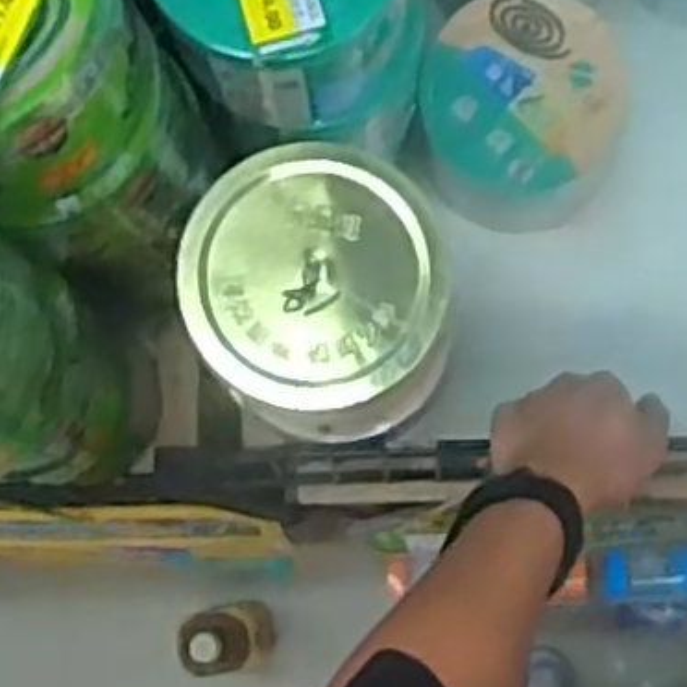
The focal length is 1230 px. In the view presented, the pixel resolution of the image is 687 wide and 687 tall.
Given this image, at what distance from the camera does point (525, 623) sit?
0.538 metres

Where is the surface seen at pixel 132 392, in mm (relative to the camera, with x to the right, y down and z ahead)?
(-142, 33, 833)

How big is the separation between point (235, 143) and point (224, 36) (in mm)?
132

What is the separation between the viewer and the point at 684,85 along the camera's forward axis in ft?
2.905

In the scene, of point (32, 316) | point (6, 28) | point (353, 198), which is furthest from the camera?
point (353, 198)

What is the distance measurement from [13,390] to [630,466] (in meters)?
0.325

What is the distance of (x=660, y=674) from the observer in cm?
170.6

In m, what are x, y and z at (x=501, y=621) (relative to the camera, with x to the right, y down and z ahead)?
(0.069, 0.121, 0.530)

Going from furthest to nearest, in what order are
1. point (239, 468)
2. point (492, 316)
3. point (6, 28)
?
point (492, 316) > point (239, 468) > point (6, 28)

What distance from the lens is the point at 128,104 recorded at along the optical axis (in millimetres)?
605

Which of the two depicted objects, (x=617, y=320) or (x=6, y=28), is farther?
(x=617, y=320)

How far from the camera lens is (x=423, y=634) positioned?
20.12 inches

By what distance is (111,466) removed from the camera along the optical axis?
84.1cm

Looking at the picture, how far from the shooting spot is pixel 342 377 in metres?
0.612

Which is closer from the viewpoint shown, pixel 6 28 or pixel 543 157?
pixel 6 28

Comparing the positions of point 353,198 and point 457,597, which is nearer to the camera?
point 457,597

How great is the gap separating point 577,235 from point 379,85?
0.243m

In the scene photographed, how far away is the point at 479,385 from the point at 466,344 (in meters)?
0.031

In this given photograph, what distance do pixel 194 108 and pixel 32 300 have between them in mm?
177

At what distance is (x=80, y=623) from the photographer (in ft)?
6.787

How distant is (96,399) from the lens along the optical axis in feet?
2.459

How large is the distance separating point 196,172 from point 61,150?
0.522ft

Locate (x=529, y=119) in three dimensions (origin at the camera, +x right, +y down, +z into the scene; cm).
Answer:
(12.1, -14.6, 80.8)
